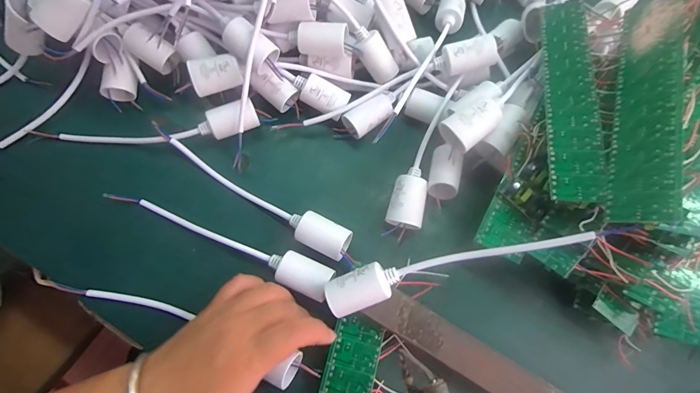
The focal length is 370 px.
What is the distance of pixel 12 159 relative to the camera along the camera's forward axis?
354mm

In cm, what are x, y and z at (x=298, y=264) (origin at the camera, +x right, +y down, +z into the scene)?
(-4.2, 5.5, 30.4)

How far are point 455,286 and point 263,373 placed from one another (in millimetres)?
171

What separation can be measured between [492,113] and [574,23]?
120 mm

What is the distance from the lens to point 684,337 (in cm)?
27.5

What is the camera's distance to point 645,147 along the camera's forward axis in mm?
243

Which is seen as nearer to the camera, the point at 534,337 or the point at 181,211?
the point at 534,337

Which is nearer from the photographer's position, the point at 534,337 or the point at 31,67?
the point at 534,337

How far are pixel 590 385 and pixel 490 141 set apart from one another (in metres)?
0.218

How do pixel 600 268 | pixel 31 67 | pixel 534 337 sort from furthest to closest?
pixel 31 67, pixel 534 337, pixel 600 268

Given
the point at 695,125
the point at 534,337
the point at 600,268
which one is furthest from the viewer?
the point at 534,337

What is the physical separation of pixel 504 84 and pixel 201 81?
268mm

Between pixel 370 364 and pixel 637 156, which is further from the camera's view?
pixel 370 364

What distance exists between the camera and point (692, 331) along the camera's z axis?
27.3 cm

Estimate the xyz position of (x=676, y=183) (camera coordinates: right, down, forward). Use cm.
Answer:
(19.5, -0.8, 21.9)

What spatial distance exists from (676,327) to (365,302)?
238 mm

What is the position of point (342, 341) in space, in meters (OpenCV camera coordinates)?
(-0.006, 0.114, 0.294)

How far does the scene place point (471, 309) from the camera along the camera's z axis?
1.062ft

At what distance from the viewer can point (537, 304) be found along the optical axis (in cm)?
32.2

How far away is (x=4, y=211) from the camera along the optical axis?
1.136ft

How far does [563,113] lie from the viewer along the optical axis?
0.281 meters

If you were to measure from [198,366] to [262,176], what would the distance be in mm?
175

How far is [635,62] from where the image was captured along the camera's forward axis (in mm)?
280
